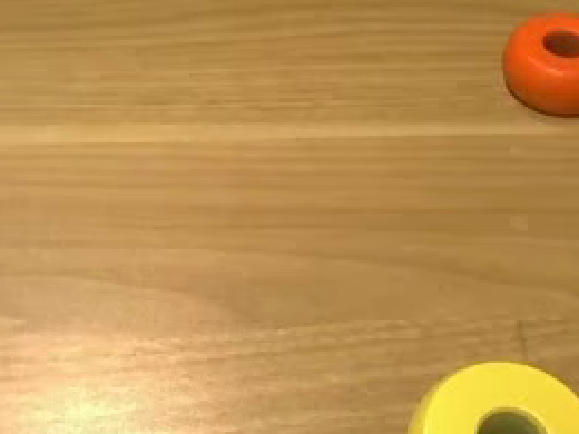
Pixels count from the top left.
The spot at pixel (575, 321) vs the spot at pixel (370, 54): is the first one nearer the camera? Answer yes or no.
yes

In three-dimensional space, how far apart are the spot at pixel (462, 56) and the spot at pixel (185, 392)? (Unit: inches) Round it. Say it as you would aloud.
seven inches

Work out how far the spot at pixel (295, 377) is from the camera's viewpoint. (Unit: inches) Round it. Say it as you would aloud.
ten inches

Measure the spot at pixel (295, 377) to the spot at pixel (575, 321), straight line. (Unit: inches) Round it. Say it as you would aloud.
three inches

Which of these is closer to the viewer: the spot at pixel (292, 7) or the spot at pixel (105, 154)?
the spot at pixel (105, 154)

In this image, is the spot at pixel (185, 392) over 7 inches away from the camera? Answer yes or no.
yes

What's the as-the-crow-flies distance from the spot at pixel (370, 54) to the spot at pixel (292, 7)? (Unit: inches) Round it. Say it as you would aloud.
two inches

